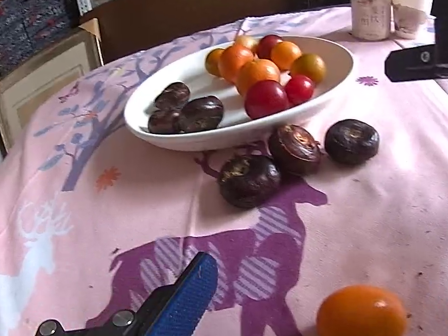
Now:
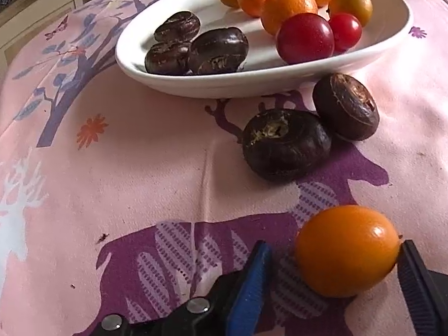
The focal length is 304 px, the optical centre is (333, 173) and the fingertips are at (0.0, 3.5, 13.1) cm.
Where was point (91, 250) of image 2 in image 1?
[106, 260]
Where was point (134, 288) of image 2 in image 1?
[137, 283]
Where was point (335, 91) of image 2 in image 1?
[281, 138]
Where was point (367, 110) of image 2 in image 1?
[307, 150]
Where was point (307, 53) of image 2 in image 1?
[266, 110]
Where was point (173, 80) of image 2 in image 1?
[168, 138]
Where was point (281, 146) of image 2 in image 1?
[242, 180]
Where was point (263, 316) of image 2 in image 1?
[226, 298]
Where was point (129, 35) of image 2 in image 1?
[134, 103]
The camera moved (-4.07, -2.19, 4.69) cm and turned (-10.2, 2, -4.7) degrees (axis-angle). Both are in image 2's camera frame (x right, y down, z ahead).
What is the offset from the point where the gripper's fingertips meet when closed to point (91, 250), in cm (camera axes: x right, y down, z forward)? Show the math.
Same point in image 1: (106, 260)
Lens distortion: noticeable, but triangulation still works here
With the camera's turn undone = (106, 260) rotated by (10.2, -2, 4.7) degrees = (92, 186)
Disparity in y = 186 - 250 = -64 px
Pixels from centre = 186 - 173 = 13 px
Depth = (focal length * move down - pixels from centre * move ahead) / disparity = (304 * (-2.19) - 13 * 4.69) / (-64) = (-665.76 - 60.97) / (-64) = -726.73 / (-64) = 11.4 cm
Right of the camera: about -12.3 cm
Down from the camera: about 3.9 cm
Offset = (right, down, depth) - fingertips = (-12.3, 3.9, 11.4) - (0.0, 3.5, 13.1) = (-12.3, 0.4, -1.7) cm
Between the fingers? no
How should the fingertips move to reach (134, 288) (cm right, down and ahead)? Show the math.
Same point in image 1: (137, 283)
Lens distortion: noticeable, but triangulation still works here
With the camera's turn undone = (137, 283) rotated by (10.2, -2, 4.7) degrees = (124, 211)
Disparity in y = 211 - 288 = -77 px
Pixels from centre = 211 - 173 = 38 px
Depth = (focal length * move down - pixels from centre * move ahead) / disparity = (304 * (-2.19) - 38 * 4.69) / (-77) = (-665.76 - 178.22) / (-77) = -843.98 / (-77) = 11.0 cm
Right of the camera: about -9.1 cm
Down from the camera: about 5.3 cm
Offset = (right, down, depth) - fingertips = (-9.1, 5.3, 11.0) - (0.0, 3.5, 13.1) = (-9.1, 1.8, -2.1) cm
Between the fingers? no
